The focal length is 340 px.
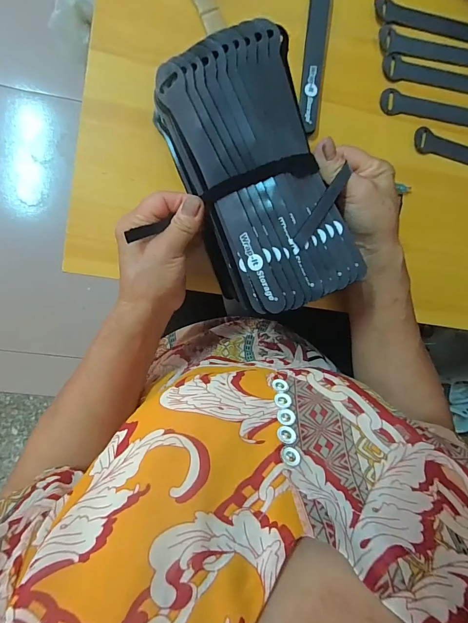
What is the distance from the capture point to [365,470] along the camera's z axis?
0.20m

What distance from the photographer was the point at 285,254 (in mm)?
259

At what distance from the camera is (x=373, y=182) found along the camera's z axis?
0.929 ft

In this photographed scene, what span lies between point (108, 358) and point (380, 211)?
10.17 inches

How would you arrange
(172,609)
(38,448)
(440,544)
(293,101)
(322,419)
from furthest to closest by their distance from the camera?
(38,448), (293,101), (322,419), (440,544), (172,609)

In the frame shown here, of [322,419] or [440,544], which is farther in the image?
[322,419]

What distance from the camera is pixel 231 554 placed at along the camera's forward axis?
0.16 meters

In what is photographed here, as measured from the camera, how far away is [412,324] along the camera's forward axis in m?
0.33

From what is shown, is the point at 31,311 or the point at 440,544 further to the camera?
the point at 31,311

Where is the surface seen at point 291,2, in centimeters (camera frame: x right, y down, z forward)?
(5.9, -31.8, 35.0)

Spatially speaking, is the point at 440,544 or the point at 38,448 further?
the point at 38,448

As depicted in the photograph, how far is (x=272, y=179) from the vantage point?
0.26 m

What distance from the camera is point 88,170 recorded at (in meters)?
0.34

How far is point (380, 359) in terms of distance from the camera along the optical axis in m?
0.34

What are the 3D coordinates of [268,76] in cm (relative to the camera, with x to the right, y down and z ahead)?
(2.5, -16.9, 24.5)

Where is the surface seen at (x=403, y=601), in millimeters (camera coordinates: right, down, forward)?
(75, 127, 149)

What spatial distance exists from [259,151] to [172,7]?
21.5 centimetres

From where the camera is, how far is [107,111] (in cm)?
33.2

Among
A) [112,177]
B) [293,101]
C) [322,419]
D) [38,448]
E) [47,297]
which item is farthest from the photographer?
[47,297]

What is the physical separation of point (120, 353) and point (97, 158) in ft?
0.66

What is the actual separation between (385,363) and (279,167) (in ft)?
0.71

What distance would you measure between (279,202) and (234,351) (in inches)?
5.79

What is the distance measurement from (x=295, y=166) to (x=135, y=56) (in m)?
0.21
